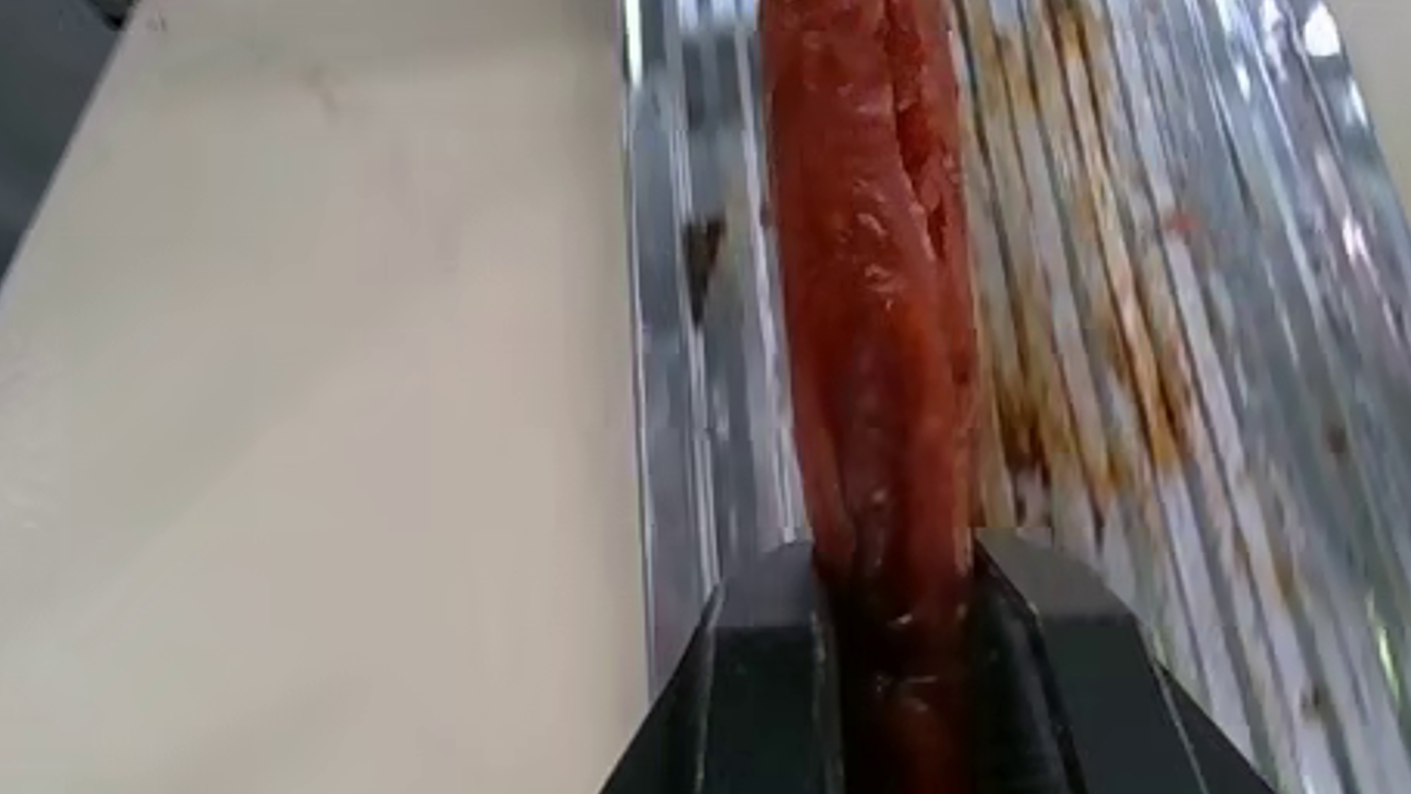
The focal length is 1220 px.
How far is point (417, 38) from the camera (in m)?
0.218
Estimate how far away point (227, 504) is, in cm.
17.9
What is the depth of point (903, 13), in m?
0.099
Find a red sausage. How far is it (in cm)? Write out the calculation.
Pixel: (869, 289)
Edges: (805, 500), (972, 488)
Span in the image = √((972 − 805)² + (500 − 488)²) = 167 px
Real span ≈ 1.2 cm
Depth = focal length × real span / span in the image = 1220 × 1.2 / 167 = 8.8 cm
